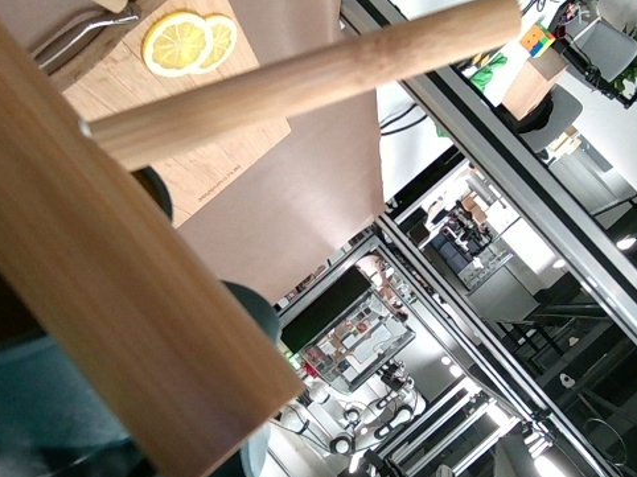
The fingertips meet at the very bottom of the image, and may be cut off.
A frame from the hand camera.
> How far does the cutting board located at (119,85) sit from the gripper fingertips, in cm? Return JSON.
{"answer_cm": 36.7}
